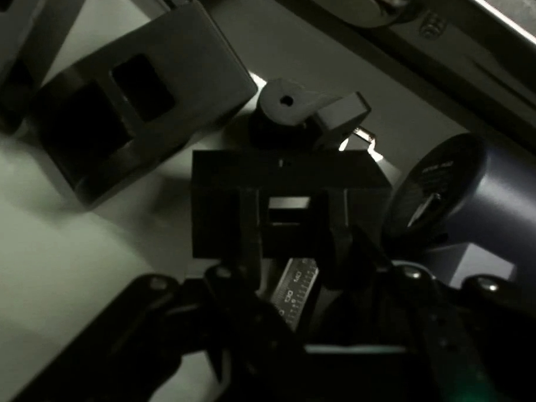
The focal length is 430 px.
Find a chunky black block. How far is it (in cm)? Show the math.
Position in the image: (194, 66)
Opposite edges: (48, 157), (229, 43)
Span in the image = √((229 - 48)² + (157 - 43)²) = 214 px
Real span ≈ 8.6 cm
Depth = focal length × real span / span in the image = 430 × 8.6 / 214 = 17.3 cm
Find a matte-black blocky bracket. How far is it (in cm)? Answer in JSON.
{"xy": [290, 170], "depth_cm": 16.0}
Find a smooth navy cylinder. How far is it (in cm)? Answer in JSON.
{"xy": [523, 213], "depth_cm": 17.7}
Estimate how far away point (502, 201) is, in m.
0.176
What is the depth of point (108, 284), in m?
0.193
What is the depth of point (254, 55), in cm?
21.8
